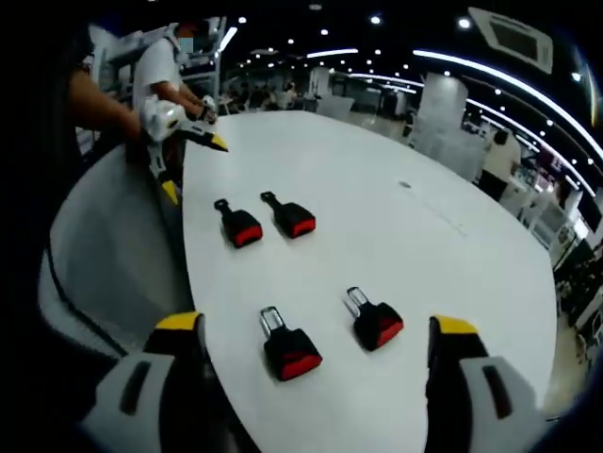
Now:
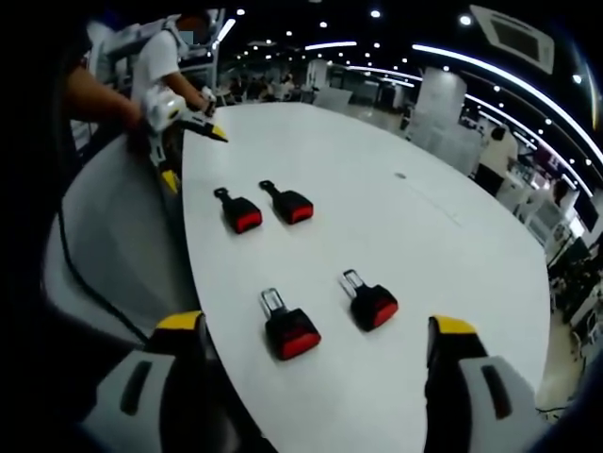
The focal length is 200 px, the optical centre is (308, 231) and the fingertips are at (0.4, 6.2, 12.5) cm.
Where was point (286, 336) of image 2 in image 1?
[286, 357]
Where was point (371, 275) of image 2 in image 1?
[376, 291]
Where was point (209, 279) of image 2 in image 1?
[208, 296]
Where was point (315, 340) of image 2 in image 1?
[316, 361]
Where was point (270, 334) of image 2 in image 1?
[270, 355]
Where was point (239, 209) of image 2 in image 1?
[239, 223]
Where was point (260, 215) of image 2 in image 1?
[261, 229]
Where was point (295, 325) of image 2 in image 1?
[295, 346]
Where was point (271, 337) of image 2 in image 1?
[271, 358]
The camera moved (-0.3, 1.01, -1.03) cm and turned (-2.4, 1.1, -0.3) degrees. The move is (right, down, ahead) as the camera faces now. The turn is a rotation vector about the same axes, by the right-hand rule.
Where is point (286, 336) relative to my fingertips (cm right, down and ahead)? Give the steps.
In image 1: (286, 357)
Lens distortion: too large to triangulate
Depth ~ 18.0 cm
Right of the camera ~ -2.2 cm
Down from the camera ~ 10.6 cm
Offset = (right, down, depth) - fingertips = (-2.2, 10.6, 18.0) - (0.4, 6.2, 12.5) = (-2.6, 4.4, 5.5) cm
Between the fingers? no
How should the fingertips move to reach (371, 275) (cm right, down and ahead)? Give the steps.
In image 1: (376, 291)
Lens distortion: small
Corrected for the turn = (376, 291) rotated by (2.4, -1.1, 0.3) degrees = (371, 282)
Parallax in y = 282 - 275 = 7 px, too small to triangulate
Depth ~ 28.1 cm
Right of the camera ~ 9.4 cm
Down from the camera ~ 6.5 cm
Offset = (right, down, depth) - fingertips = (9.4, 6.5, 28.1) - (0.4, 6.2, 12.5) = (9.0, 0.3, 15.6) cm
Between the fingers? no
